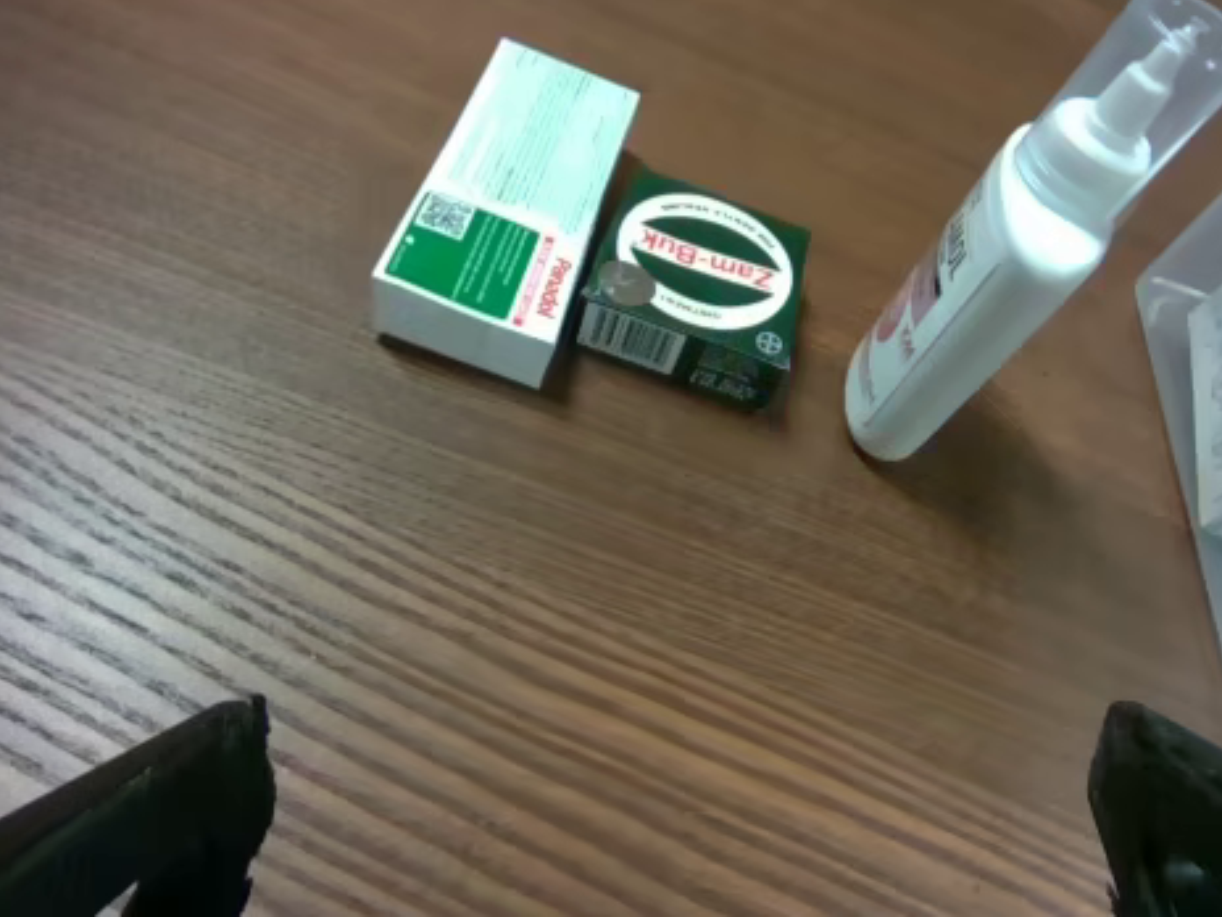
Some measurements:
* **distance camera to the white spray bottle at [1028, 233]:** 20.0cm.
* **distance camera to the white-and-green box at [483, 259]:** 23.6cm.
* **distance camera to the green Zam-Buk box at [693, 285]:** 25.6cm.
